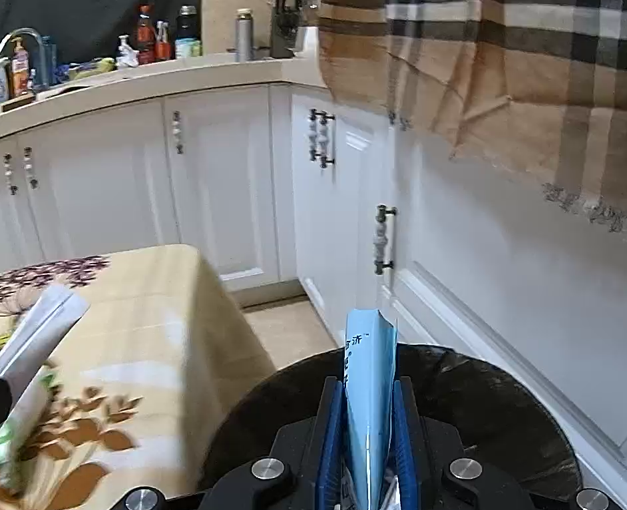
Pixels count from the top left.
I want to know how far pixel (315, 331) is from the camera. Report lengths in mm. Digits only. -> 1213
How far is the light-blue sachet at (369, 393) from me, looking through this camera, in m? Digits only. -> 0.108
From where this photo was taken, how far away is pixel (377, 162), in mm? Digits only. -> 646
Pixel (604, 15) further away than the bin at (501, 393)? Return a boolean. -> False
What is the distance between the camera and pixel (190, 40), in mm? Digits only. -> 1412
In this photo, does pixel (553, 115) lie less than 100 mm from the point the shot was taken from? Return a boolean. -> False
